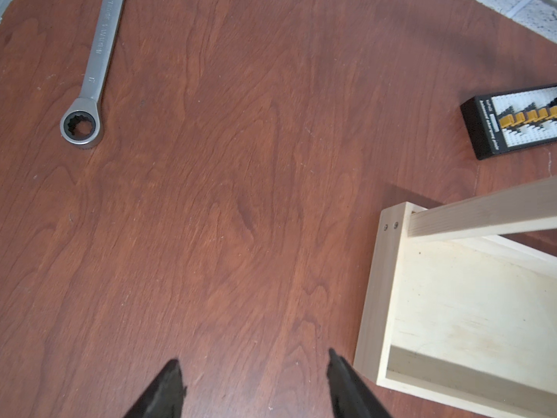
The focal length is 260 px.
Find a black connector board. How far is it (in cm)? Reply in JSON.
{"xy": [513, 120], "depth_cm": 29.9}
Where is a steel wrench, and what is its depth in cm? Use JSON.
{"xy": [79, 123], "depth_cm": 24.4}
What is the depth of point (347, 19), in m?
0.31
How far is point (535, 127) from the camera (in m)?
0.31
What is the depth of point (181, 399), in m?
0.08
